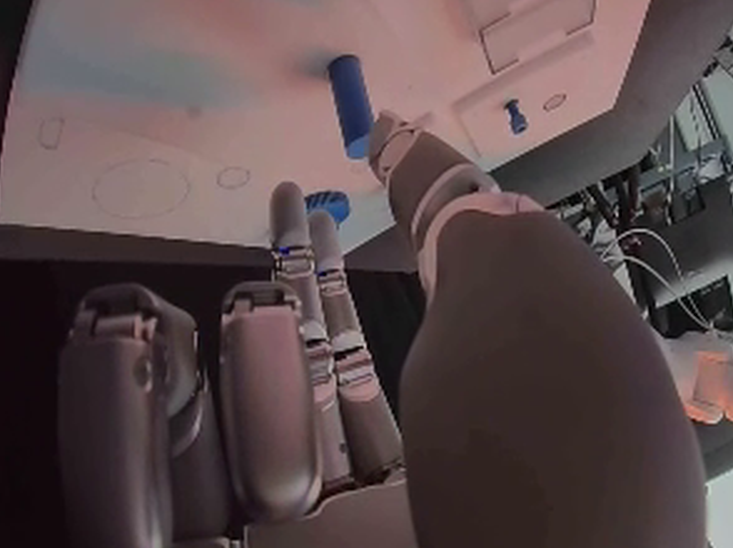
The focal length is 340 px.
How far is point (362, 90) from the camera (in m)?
0.143
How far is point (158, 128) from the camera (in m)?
0.136
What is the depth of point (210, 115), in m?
0.149
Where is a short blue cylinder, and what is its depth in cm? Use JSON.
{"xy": [347, 80], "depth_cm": 14.3}
